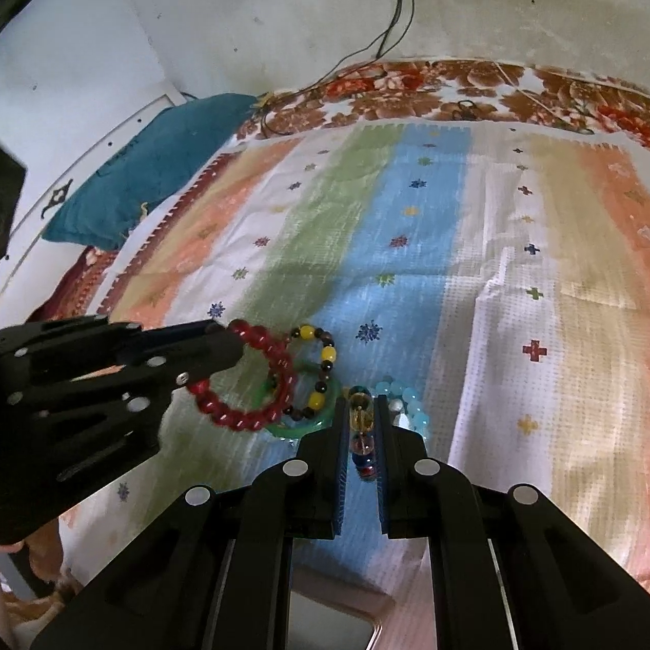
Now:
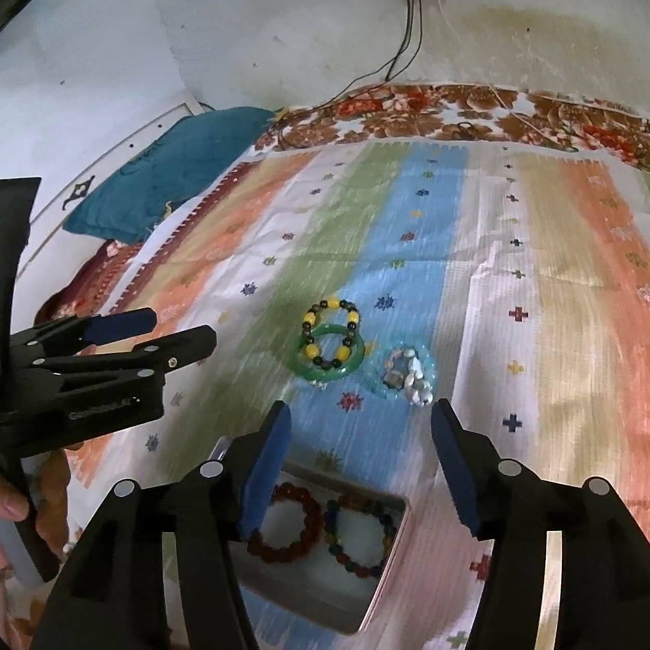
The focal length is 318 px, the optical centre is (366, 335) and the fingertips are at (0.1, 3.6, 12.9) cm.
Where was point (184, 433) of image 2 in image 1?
[151, 487]
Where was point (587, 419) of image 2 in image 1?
[607, 487]
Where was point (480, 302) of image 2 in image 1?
[487, 334]
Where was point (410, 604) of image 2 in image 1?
out of view
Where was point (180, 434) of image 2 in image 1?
[148, 487]
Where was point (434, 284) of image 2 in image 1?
[430, 309]
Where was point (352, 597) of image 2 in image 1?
out of view
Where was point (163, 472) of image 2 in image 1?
[136, 524]
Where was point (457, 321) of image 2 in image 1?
[457, 362]
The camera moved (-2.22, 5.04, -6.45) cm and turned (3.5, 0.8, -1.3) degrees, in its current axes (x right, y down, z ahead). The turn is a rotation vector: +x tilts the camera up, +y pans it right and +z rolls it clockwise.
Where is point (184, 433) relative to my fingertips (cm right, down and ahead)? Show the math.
Same point in image 1: (151, 487)
Lens distortion: too large to triangulate
Depth ≈ 27.7 cm
Right of the camera ≈ -18.6 cm
Down from the camera ≈ 10.0 cm
From the fingertips = (right, down, depth) - fingertips = (-18.6, 10.0, 27.7) - (0.1, 3.6, 12.9) = (-18.7, 6.4, 14.8) cm
Between the fingers? no
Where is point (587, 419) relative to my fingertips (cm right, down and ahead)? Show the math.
Same point in image 1: (607, 487)
Lens distortion: too large to triangulate
Depth ≈ 21.7 cm
Right of the camera ≈ 19.0 cm
Down from the camera ≈ 7.2 cm
From the fingertips = (right, down, depth) - fingertips = (19.0, 7.2, 21.7) - (0.1, 3.6, 12.9) = (18.9, 3.6, 8.8) cm
Between the fingers? no
